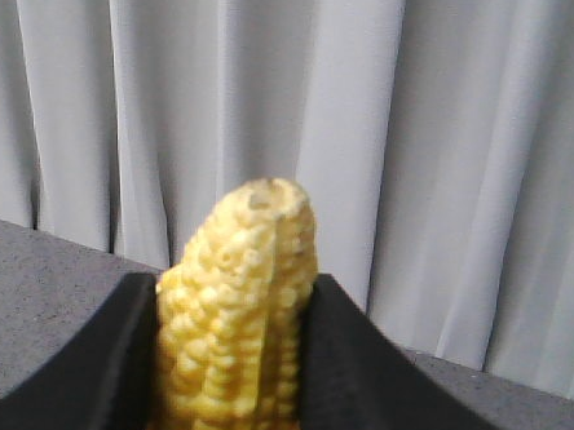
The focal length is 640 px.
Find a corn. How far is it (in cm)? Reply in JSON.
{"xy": [223, 429], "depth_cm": 8.8}
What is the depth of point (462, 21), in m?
0.557
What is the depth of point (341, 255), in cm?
69.9
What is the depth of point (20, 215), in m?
0.926
